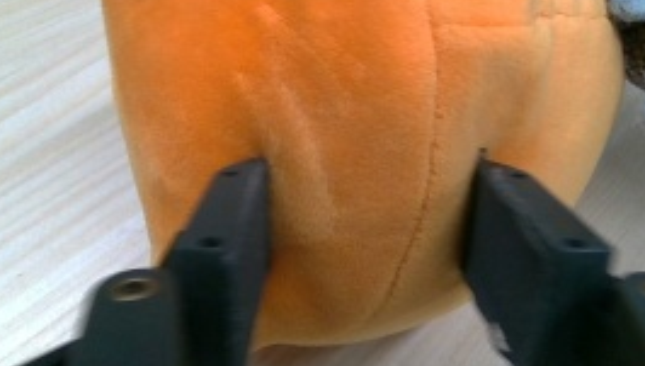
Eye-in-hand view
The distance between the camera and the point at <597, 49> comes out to 0.10 m.
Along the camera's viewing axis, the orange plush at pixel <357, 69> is 0.08 m out.
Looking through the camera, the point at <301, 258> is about 0.10 m away.
